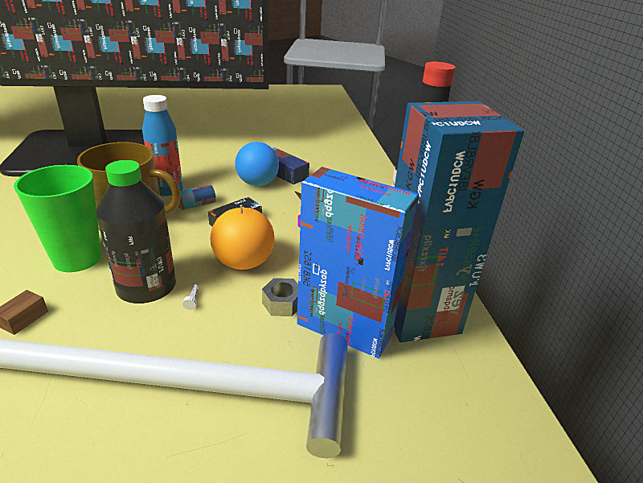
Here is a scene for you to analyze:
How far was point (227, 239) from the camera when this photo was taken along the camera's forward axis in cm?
52.1

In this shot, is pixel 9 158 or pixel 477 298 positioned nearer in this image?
pixel 477 298

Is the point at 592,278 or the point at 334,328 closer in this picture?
the point at 334,328

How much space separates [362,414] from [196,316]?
0.200 m

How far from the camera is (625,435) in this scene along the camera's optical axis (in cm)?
64.4

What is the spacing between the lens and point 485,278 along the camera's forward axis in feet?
3.285

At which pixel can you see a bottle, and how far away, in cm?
(161,140), 64.9 cm

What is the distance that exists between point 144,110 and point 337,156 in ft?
1.426

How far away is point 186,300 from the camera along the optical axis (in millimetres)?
494

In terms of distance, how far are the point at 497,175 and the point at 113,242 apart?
1.178 ft

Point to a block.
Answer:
(22,311)

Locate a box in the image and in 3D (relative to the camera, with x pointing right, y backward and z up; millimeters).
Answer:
(450, 209), at (108, -395, 26)

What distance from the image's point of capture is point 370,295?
0.423 meters

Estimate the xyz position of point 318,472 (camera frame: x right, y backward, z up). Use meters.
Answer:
(-0.002, -0.362, -0.176)

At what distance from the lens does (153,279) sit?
49.5cm

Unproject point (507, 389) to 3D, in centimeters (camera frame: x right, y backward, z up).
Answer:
(17.2, -43.7, -13.6)

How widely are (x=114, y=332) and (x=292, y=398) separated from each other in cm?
19.7

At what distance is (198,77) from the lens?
750mm

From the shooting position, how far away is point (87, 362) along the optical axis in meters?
0.408
